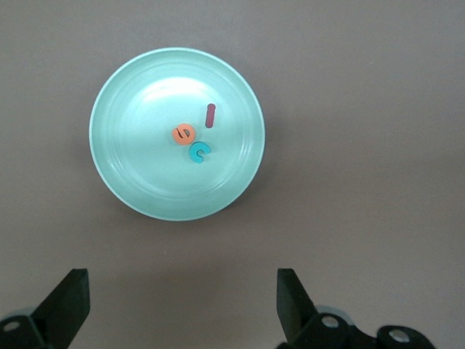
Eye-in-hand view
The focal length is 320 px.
Operator: left or right for the green plate at 116,177
Robot: Left.
Operator: Determine the vertical component, in the gripper camera image, of the green plate at 116,177's offset from the gripper's pointing line. No need to be exact. Say it as you would aloud.
Robot: Seventeen millimetres up.
Operator: what's the forward distance to the green plate at 116,177 from the fingertips along the approach axis
No need to be exact. Say it as you would aloud.
Robot: Two hundred fourteen millimetres.
